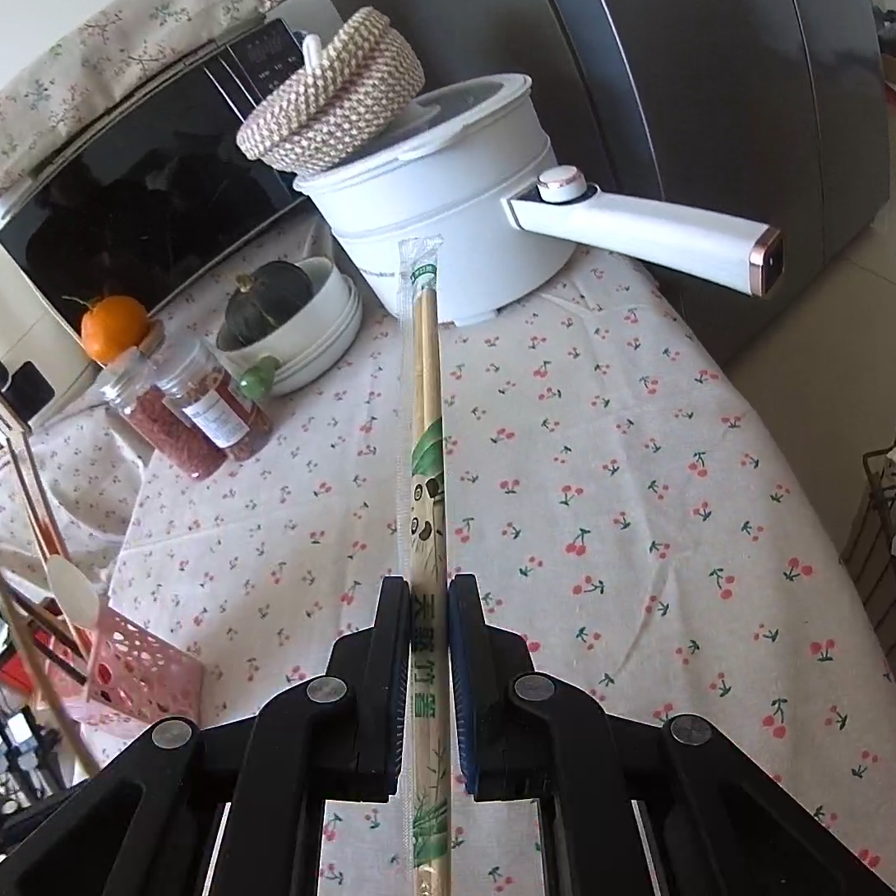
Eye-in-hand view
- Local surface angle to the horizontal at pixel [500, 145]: 89°
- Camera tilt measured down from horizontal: 43°
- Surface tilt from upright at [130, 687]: 2°
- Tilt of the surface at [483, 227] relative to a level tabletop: 85°
